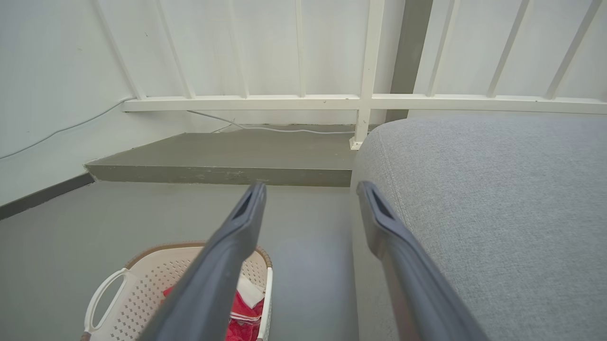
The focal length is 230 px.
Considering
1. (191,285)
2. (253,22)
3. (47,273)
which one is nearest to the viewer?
(191,285)

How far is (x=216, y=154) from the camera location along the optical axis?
2.834 ft

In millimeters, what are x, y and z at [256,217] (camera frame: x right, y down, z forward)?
(-18, 19, 90)

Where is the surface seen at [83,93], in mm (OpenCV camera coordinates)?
(-742, -258, 750)

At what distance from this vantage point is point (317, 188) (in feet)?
2.561

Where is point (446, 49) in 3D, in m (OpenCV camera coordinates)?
(0.413, -0.348, 0.658)

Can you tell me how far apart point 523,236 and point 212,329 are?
27.4 centimetres

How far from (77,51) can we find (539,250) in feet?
3.742

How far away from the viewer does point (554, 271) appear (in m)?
0.179

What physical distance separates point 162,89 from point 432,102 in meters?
0.976

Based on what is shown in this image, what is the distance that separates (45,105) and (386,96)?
1.108m

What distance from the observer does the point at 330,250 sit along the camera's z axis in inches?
23.25

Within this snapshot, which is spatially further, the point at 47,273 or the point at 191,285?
the point at 47,273

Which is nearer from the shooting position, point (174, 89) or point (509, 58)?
point (509, 58)

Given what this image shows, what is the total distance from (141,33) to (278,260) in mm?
873

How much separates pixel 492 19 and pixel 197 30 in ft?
3.144

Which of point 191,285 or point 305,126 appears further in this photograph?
point 305,126

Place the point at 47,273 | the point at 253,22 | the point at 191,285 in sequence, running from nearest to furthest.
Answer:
1. the point at 191,285
2. the point at 47,273
3. the point at 253,22

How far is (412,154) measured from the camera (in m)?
0.349

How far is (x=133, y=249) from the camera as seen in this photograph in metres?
0.625

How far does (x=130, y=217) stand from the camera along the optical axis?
726 millimetres

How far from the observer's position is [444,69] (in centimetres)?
74.7

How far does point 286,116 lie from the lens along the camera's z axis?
1.026 m
